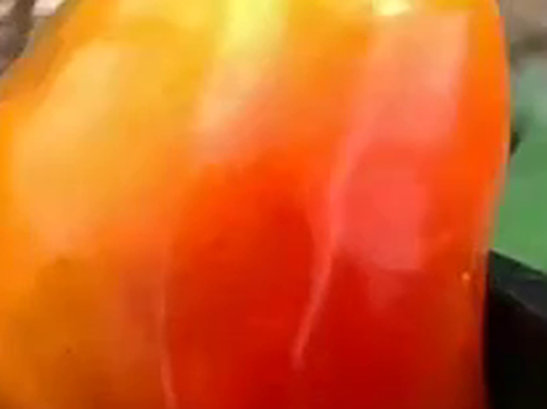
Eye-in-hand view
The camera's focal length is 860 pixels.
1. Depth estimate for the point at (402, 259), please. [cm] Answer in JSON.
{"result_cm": 9.0}
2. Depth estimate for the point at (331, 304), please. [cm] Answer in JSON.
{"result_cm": 8.7}
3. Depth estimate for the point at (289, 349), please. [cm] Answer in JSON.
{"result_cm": 8.7}
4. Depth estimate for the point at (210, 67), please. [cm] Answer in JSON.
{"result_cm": 8.3}
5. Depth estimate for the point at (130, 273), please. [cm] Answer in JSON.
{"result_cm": 8.3}
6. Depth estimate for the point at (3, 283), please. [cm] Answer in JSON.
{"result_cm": 8.3}
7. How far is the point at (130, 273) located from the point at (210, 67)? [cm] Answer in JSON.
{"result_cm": 2.2}
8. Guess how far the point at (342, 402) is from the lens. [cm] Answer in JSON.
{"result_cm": 8.9}
